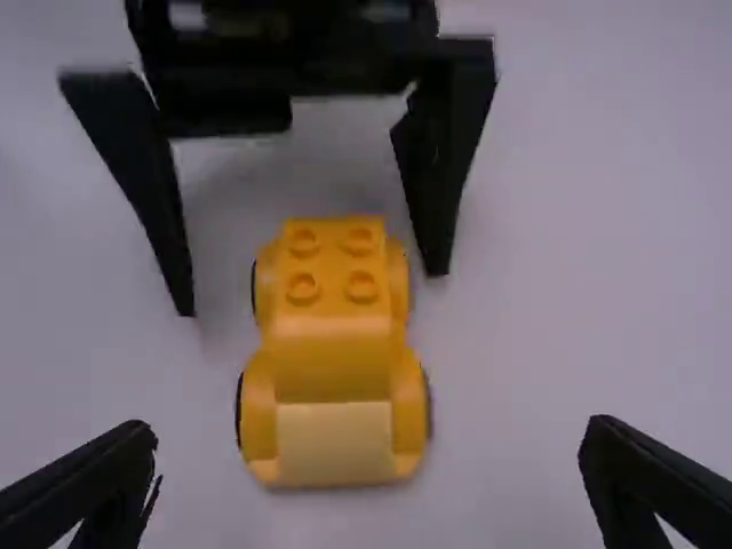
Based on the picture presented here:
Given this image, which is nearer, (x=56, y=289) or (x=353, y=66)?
(x=353, y=66)

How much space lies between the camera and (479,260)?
0.689ft

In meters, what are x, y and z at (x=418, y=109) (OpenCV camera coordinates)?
(0.021, -0.071, 0.185)

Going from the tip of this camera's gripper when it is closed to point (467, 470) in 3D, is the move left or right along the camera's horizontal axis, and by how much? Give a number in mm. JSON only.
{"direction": "right", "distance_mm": 34}

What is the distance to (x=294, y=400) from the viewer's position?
0.127 meters

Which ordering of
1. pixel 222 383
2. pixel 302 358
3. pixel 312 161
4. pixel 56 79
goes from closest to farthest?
1. pixel 302 358
2. pixel 222 383
3. pixel 312 161
4. pixel 56 79

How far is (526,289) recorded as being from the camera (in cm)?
20.2

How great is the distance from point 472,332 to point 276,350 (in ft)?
0.313

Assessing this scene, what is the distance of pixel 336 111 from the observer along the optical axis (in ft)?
0.896

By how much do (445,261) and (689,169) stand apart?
0.597 ft

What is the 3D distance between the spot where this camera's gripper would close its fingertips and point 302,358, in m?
0.036

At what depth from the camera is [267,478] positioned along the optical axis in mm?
133

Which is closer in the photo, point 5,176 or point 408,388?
point 408,388

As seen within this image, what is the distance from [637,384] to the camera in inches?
6.97

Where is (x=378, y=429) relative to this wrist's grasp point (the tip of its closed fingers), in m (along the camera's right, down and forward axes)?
(0.002, 0.008, 0.033)

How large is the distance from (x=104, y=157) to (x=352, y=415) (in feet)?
0.345

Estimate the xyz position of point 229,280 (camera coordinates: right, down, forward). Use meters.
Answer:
(-0.061, 0.000, 0.197)

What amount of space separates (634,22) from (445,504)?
1.345ft

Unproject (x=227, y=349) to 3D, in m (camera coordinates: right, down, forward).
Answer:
(-0.056, 0.028, 0.178)

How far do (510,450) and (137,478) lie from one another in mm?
123

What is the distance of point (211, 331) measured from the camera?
7.19 inches

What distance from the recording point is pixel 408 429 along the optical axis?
134 millimetres

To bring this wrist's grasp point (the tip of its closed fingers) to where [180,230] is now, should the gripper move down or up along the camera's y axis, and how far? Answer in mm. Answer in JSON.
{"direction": "up", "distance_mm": 52}

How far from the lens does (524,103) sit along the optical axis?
0.944ft

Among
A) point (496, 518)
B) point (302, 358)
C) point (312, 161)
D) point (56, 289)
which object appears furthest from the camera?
point (312, 161)

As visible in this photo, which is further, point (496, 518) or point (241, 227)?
point (241, 227)

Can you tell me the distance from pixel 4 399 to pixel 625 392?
23.4 centimetres
